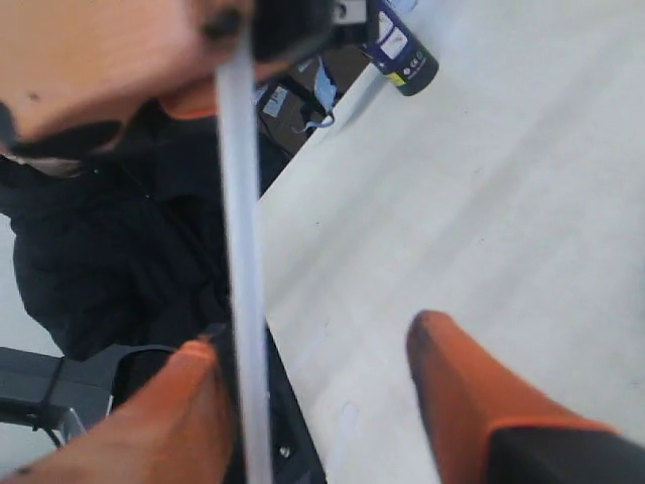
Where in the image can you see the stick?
(242, 252)

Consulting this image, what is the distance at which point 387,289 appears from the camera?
45.0 centimetres

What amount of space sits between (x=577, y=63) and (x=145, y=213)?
666 mm

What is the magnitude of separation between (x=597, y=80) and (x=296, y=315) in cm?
35.2

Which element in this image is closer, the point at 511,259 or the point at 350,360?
the point at 511,259

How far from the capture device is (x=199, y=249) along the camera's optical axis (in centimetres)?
80.6

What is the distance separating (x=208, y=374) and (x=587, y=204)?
0.327 metres

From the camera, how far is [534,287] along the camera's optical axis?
34.3cm

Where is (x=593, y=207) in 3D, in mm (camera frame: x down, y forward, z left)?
(-9, 341, -185)

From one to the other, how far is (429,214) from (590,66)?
0.175 m

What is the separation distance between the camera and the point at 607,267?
31.4cm

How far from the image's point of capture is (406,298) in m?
0.426

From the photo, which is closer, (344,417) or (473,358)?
(473,358)

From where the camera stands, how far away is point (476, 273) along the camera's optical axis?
38.6 cm

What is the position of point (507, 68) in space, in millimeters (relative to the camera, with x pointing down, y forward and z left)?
(-147, 481, -178)

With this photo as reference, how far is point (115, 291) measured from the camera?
2.606 ft

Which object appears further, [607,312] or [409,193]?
[409,193]

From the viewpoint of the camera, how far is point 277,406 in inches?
18.79
